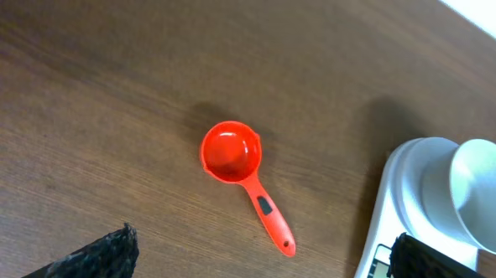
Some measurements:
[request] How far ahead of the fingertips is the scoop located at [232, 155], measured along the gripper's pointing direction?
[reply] 17.8 cm
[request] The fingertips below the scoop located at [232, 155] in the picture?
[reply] yes
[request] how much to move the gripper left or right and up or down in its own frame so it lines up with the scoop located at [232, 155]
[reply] left by 3.6 cm / down by 5.4 cm
